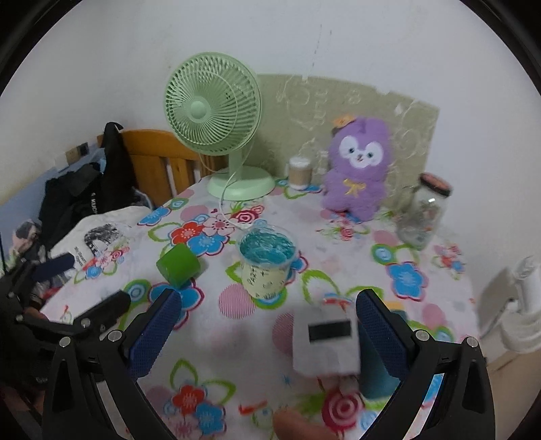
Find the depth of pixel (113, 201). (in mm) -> I'd say 733 millimetres.
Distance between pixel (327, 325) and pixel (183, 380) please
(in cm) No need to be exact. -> Just about 17 centimetres.
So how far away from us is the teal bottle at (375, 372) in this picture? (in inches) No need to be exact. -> It's 6 inches away.
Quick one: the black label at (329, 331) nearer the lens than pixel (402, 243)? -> Yes
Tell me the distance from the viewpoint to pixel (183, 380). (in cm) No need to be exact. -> The depth is 18 centimetres.
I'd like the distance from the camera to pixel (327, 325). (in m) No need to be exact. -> Maybe 0.17 metres.
